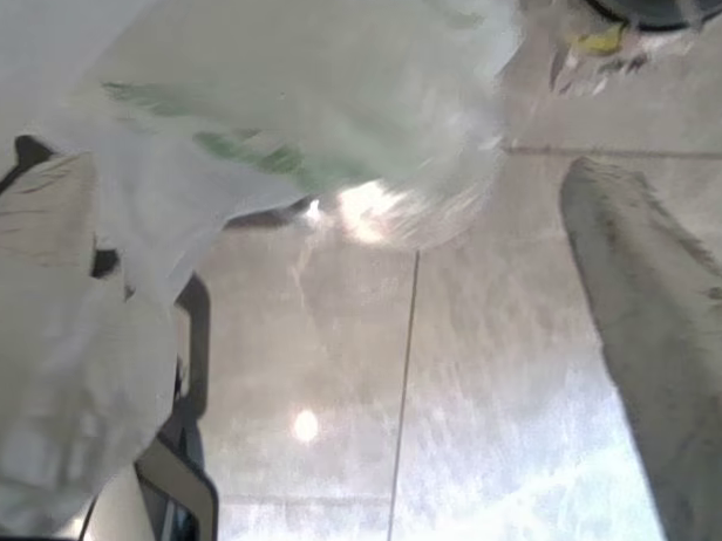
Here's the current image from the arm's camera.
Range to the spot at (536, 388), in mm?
Depth: 825 millimeters.
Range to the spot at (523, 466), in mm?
Depth: 861 millimeters.
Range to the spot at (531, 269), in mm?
Depth: 772 millimeters.
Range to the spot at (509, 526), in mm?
Depth: 890 millimeters.
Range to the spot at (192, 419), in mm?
Depth: 783 millimeters.
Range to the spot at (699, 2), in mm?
Depth: 618 millimeters.
